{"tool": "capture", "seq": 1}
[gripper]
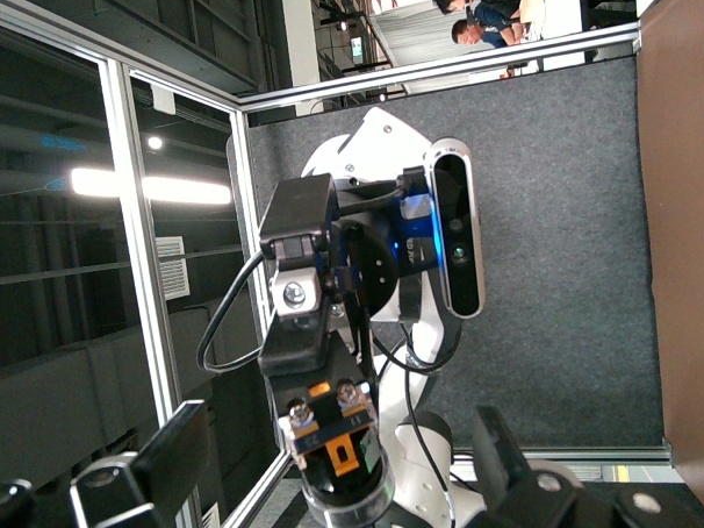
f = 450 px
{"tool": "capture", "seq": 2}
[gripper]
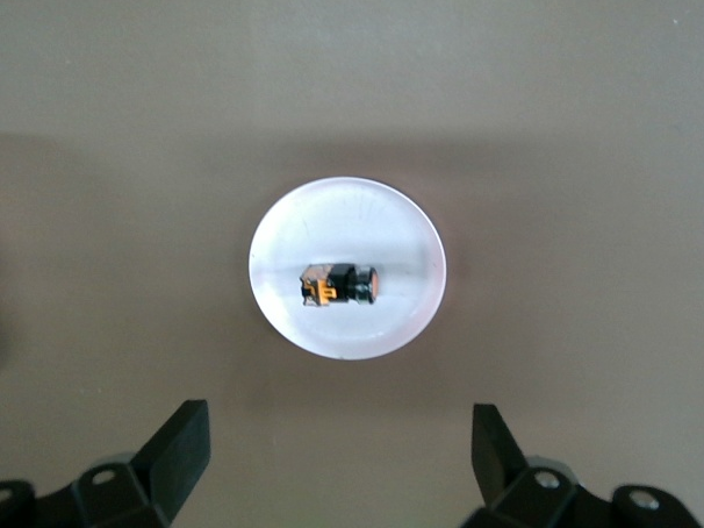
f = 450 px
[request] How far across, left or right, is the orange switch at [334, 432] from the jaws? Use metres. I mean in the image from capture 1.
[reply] 0.003 m left.
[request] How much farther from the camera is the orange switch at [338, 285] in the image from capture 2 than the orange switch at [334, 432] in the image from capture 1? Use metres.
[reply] 0.258 m.
